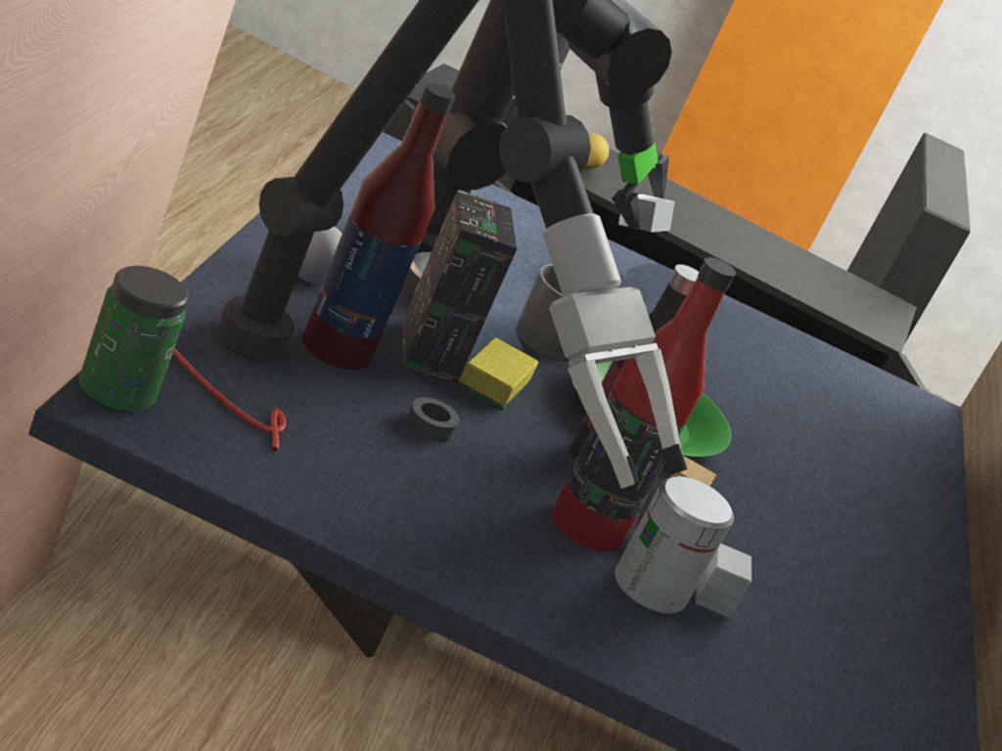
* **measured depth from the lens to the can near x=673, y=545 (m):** 1.5
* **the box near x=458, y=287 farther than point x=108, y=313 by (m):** 0.3
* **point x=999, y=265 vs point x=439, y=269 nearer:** point x=439, y=269
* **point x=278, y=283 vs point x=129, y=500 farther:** point x=129, y=500
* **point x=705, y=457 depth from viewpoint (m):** 1.9
